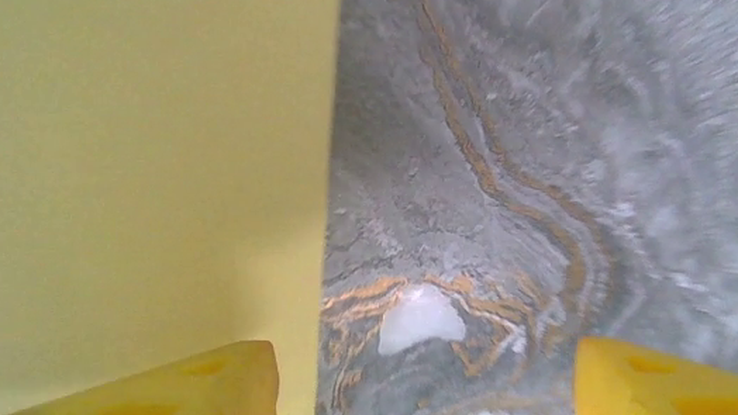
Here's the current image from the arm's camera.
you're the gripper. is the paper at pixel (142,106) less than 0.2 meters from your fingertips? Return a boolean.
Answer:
true
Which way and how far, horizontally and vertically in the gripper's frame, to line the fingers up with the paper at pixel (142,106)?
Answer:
left 0.049 meters, up 0.039 meters
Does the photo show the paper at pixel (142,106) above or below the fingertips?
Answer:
above
